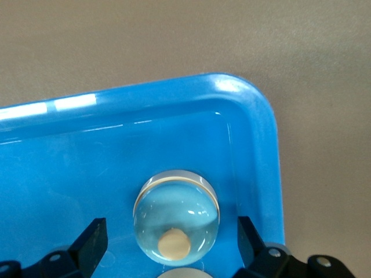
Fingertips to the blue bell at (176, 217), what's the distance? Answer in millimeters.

28

